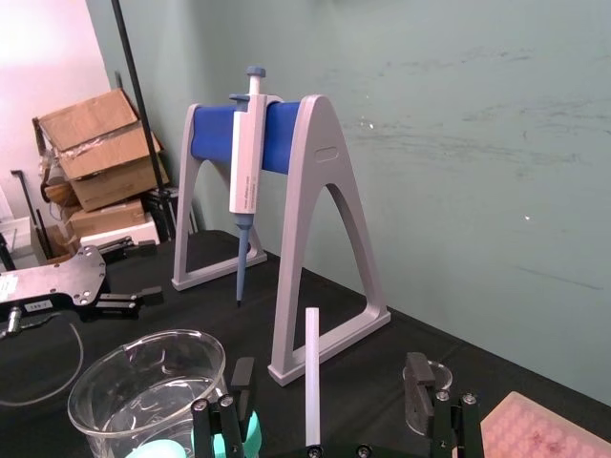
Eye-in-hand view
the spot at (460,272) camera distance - 70.7 centimetres
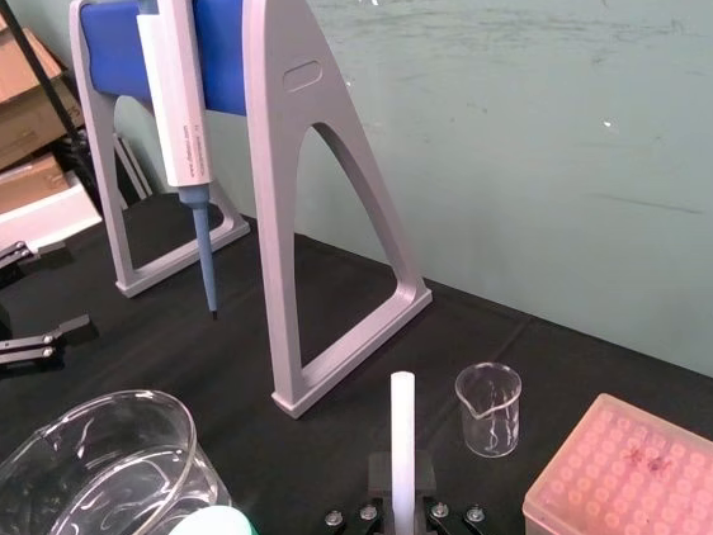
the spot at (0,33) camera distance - 141.2 centimetres
